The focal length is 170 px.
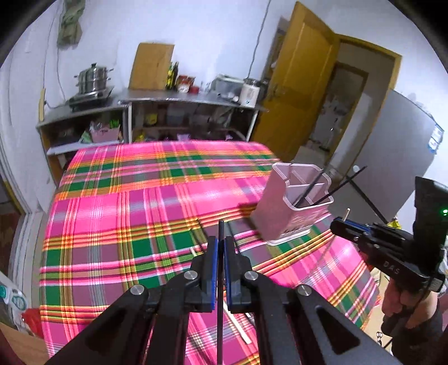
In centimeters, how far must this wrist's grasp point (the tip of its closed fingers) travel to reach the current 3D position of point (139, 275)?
19.6

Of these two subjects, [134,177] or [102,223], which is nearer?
[102,223]

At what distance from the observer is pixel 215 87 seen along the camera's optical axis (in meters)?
1.385

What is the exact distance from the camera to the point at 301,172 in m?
0.364

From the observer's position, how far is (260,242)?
1.133ft

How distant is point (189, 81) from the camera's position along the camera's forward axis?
4.174 ft

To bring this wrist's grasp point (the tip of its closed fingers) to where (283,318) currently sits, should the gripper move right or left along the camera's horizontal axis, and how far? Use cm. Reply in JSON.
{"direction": "right", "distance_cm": 2.4}

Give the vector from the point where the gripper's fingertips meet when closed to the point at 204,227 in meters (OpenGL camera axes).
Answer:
(-0.036, -0.028, -0.211)

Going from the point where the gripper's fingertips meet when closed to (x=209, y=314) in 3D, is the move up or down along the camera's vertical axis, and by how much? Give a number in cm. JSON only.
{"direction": "down", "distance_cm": 14.8}

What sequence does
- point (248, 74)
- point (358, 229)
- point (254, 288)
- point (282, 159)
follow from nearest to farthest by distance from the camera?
point (254, 288), point (358, 229), point (248, 74), point (282, 159)

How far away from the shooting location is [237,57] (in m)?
1.276

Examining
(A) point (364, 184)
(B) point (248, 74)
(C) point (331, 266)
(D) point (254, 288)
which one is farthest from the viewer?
(B) point (248, 74)

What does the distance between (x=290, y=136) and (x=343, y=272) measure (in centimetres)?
182.5

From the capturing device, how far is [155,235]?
0.301m

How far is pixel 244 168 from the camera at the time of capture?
0.547m

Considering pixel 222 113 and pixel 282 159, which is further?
pixel 282 159

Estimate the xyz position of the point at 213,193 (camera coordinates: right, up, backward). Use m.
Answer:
(-0.020, 0.007, -0.420)

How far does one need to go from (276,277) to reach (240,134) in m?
1.524

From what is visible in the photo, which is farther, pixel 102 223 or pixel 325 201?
pixel 325 201

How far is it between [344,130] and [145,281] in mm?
3323

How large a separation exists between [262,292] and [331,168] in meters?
3.226

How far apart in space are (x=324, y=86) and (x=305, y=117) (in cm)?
47.9

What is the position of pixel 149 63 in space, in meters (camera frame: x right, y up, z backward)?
(-0.596, 1.095, -1.012)

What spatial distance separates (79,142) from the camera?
34.83 inches

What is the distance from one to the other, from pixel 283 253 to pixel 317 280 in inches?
4.20

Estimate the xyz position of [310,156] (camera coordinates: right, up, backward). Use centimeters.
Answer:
(164.6, 73.5, -283.2)

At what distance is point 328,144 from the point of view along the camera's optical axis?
10.841 feet
